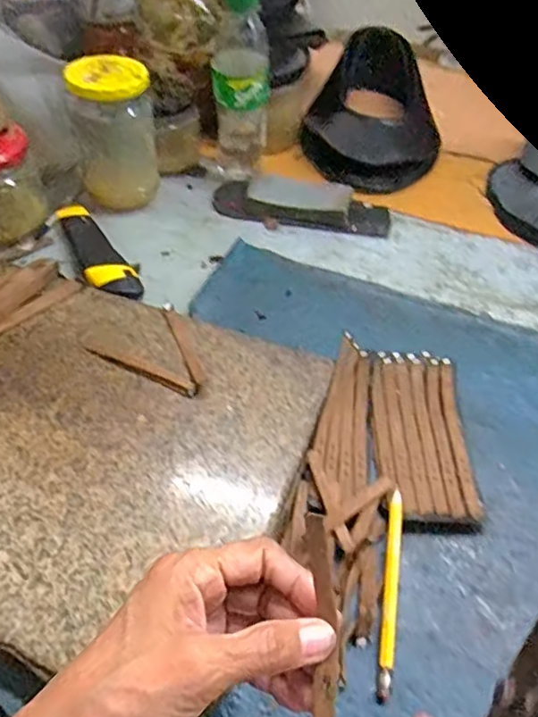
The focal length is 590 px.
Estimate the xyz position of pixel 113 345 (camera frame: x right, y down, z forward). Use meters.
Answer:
(-0.117, -0.010, 0.448)

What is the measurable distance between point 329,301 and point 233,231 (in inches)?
5.09

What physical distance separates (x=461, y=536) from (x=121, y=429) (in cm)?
23.8

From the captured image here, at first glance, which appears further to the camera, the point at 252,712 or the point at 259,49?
the point at 259,49

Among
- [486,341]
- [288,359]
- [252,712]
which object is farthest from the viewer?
[486,341]

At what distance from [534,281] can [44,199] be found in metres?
0.470

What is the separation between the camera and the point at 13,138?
51.0 cm

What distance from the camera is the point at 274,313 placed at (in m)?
0.516

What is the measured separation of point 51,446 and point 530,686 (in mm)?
304

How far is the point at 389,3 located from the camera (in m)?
1.328

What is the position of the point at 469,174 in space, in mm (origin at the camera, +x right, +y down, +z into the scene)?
(226, -207, 663)

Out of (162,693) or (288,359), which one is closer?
(162,693)

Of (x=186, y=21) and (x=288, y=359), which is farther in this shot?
(x=186, y=21)

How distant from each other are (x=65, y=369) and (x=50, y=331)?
1.58 inches

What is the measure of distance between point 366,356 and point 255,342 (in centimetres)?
8.9

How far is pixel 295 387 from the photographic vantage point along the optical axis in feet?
1.418

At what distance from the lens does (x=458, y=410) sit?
45.2 cm

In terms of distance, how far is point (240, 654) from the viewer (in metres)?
0.231

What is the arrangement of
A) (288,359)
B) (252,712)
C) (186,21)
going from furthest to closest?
(186,21) → (288,359) → (252,712)

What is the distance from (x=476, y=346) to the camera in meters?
0.492

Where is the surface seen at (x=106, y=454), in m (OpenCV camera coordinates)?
(-0.106, 0.063, 0.389)

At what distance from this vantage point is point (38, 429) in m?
0.398

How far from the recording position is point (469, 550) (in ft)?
1.267
